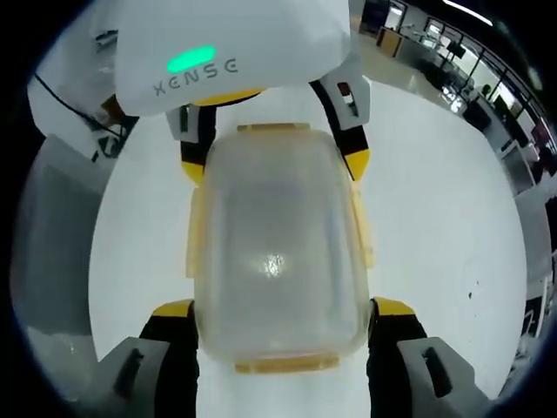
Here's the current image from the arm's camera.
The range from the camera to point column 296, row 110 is 25.9 cm.
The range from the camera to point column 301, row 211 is 12.0 cm.
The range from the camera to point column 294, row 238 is 11.4 cm.
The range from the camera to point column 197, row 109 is 9.7 cm.
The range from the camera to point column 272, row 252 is 11.0 cm.
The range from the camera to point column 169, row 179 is 20.7 cm.
